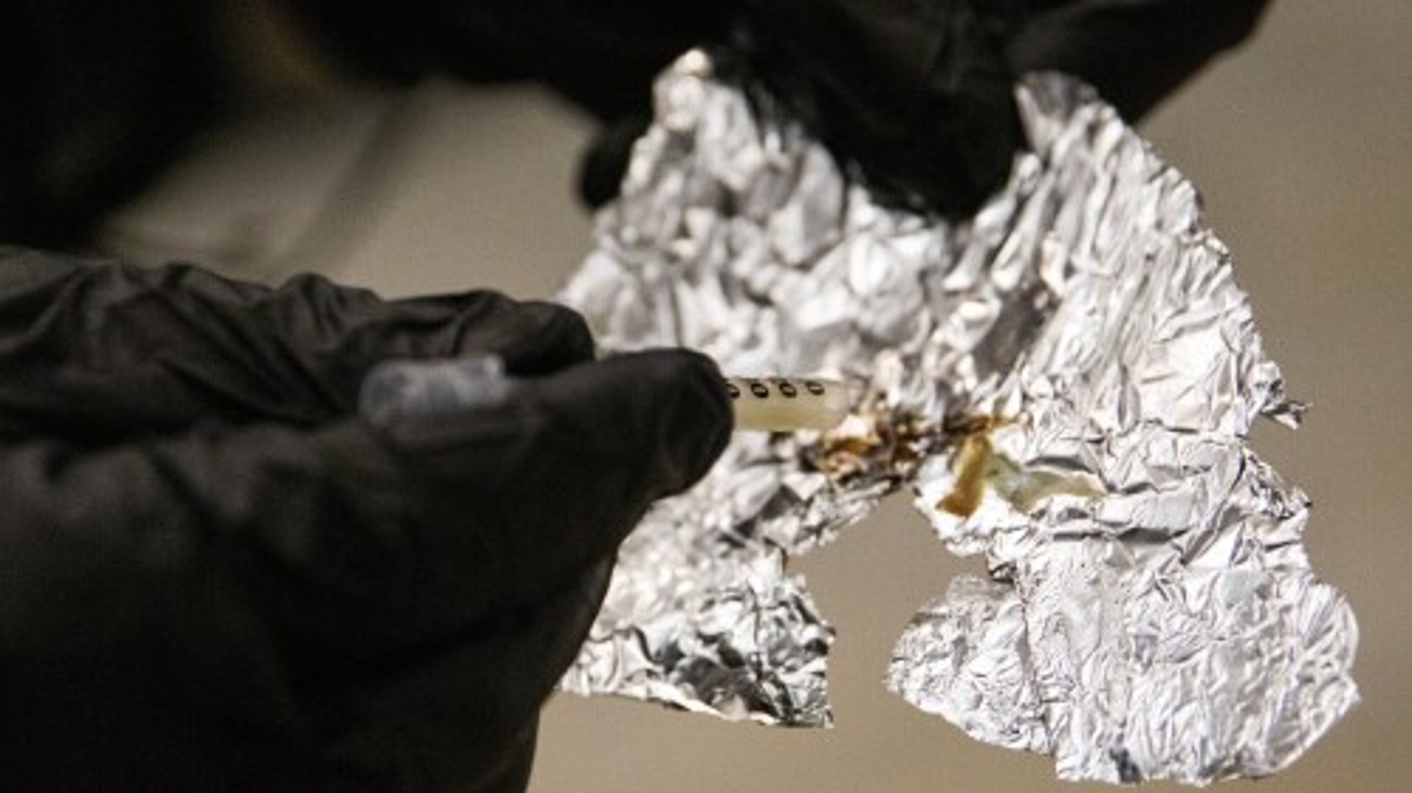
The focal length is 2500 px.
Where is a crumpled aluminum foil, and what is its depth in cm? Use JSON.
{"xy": [992, 441], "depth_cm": 36.9}
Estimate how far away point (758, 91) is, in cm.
40.9
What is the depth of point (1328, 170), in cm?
37.9
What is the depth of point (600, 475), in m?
0.288
